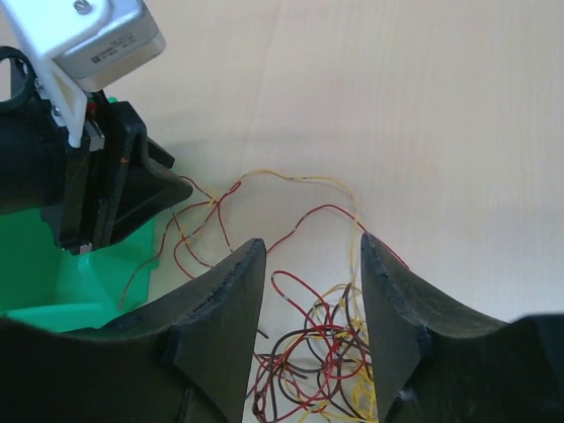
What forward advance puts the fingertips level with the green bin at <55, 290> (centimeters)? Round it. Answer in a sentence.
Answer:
In the gripper's forward direction, the gap from the tips to the green bin at <55, 290> measures 9 centimeters.
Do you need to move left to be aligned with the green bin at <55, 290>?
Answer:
Yes.
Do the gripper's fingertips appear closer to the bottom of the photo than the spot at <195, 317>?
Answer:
No.
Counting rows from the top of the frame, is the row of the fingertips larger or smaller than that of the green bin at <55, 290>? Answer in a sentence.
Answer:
The row number is smaller for the fingertips.
